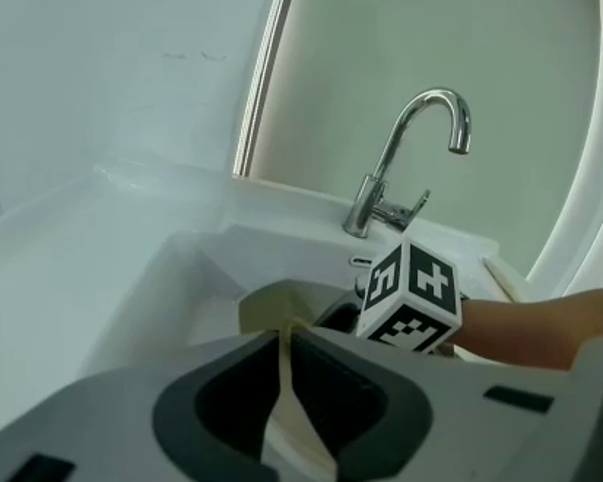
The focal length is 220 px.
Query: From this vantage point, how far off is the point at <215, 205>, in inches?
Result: 13.7 inches.
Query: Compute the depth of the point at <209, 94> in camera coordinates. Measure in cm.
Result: 29.8 centimetres.
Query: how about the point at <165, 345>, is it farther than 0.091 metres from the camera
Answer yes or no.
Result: Yes.
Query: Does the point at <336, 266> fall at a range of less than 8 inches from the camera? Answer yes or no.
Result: No.
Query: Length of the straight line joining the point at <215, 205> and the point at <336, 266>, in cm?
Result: 22.6 centimetres.
